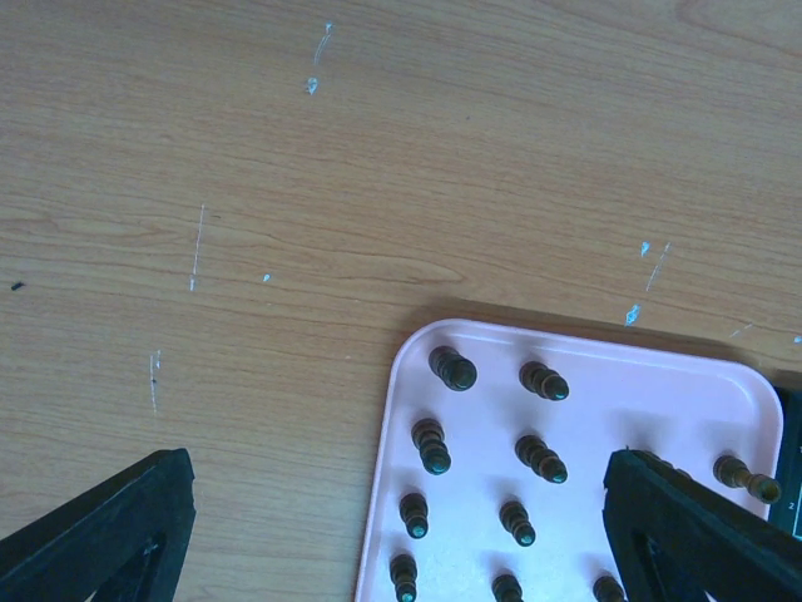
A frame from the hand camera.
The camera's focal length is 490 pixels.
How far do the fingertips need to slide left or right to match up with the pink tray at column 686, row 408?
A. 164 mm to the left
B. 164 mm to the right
B.
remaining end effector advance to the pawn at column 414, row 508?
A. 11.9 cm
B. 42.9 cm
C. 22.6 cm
A.
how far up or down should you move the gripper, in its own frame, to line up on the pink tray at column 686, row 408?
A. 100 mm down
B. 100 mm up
A.
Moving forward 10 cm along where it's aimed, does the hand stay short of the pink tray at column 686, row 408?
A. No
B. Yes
B.
